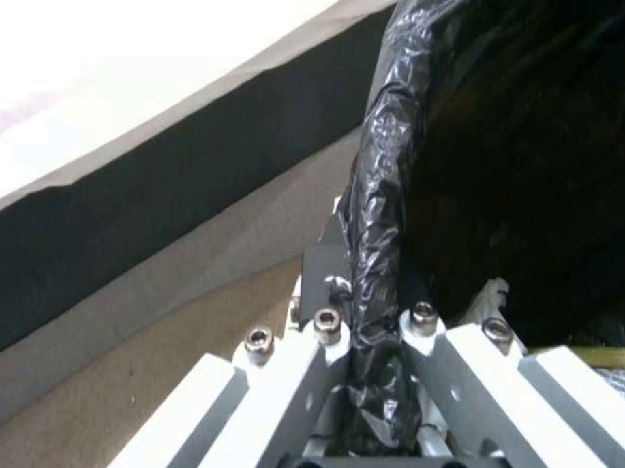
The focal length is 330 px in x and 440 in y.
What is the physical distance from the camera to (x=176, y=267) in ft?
1.862

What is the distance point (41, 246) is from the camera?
35.5 centimetres

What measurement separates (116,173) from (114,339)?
334 millimetres

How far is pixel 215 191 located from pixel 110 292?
0.256 metres

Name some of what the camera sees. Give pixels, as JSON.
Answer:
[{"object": "black liner bag", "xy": [380, 216]}]

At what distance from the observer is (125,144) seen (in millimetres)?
339

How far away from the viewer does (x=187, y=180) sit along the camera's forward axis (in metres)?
0.418

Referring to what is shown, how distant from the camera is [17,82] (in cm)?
26.6

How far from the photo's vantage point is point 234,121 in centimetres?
41.6

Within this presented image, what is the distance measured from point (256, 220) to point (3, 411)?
1.576ft

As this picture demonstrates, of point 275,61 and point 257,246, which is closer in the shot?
point 275,61

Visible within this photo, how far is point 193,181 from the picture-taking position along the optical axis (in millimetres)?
425

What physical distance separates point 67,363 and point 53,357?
0.023m

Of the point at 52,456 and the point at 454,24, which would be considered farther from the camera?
the point at 52,456

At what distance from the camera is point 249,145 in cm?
44.5

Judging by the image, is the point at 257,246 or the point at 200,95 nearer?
the point at 200,95

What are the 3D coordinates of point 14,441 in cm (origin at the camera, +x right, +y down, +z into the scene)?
(-48.2, 25.1, 53.1)

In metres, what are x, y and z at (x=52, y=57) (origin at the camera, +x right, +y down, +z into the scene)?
(-0.215, -0.109, 0.274)
